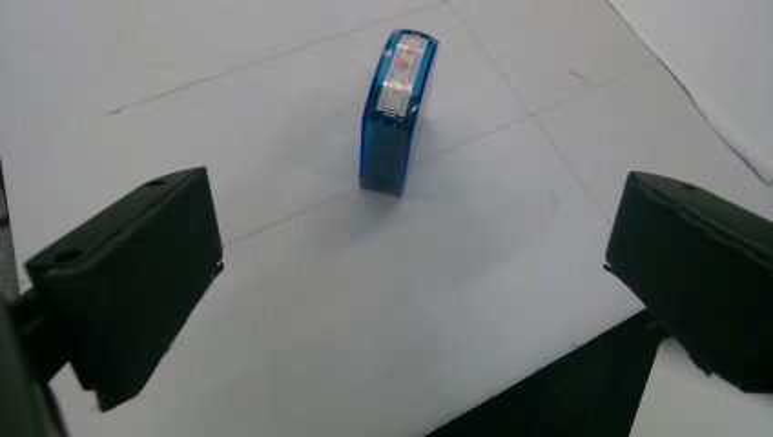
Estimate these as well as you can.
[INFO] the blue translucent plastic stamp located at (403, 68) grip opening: 18 mm
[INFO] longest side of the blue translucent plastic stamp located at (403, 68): 69 mm
